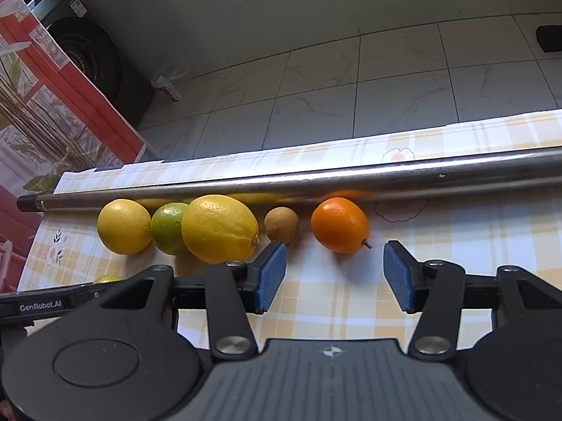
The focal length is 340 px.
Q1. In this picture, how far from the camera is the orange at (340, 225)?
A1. Around 218 millimeters.

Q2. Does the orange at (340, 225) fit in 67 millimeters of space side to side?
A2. yes

